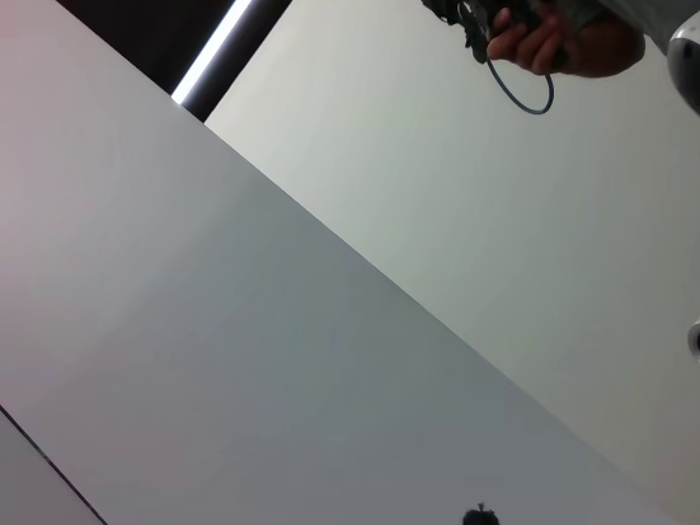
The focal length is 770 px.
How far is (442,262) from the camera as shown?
1768mm

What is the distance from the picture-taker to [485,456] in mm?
759

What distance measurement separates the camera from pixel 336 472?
31.09 inches

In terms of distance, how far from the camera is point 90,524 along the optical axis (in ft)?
2.703

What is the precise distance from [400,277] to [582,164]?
47.3 cm

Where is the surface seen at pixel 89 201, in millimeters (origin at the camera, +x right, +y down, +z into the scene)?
(-315, -74, 933)

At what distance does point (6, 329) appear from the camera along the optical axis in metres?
0.917

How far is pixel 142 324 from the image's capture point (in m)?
0.877

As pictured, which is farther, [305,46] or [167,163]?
[305,46]

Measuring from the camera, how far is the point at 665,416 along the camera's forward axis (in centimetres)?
156.4

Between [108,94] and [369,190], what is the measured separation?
95.7 cm

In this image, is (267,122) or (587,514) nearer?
(587,514)

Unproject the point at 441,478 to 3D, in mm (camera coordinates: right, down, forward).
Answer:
(89, 211, 764)

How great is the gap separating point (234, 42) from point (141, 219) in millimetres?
1753

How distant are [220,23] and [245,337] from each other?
1947mm

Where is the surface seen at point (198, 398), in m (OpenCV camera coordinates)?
(-0.164, 0.148, 0.842)

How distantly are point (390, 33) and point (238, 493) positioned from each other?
1410mm

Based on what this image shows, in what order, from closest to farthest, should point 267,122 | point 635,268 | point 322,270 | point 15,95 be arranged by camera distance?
point 322,270 → point 15,95 → point 635,268 → point 267,122

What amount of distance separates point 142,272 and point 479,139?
1.107 m

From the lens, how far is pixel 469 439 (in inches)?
30.18

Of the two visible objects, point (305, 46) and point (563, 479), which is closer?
point (563, 479)

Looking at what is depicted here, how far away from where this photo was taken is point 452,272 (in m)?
1.756

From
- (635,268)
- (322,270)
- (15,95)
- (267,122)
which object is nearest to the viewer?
(322,270)
